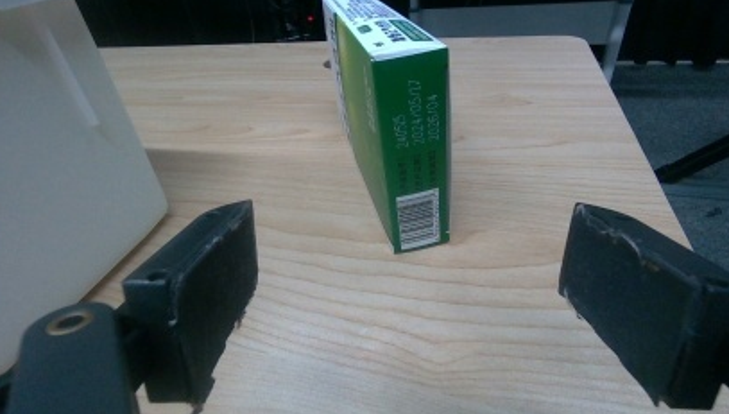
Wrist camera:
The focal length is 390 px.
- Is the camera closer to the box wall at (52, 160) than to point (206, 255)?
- nope
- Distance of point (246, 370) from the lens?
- roughly 14 cm
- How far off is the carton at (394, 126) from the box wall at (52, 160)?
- roughly 14 cm
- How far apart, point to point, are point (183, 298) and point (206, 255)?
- roughly 1 cm
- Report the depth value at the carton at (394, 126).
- roughly 14 cm
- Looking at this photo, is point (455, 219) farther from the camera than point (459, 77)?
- nope
